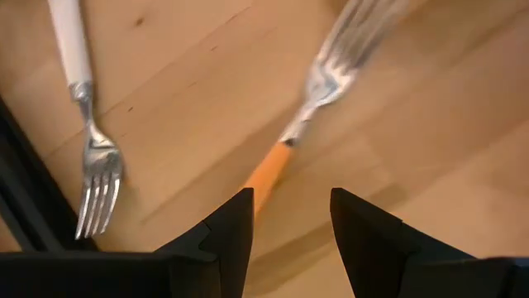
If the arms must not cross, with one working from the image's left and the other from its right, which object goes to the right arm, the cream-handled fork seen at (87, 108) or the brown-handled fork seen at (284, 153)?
the brown-handled fork

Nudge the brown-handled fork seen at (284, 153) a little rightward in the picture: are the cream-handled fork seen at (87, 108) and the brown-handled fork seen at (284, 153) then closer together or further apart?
further apart

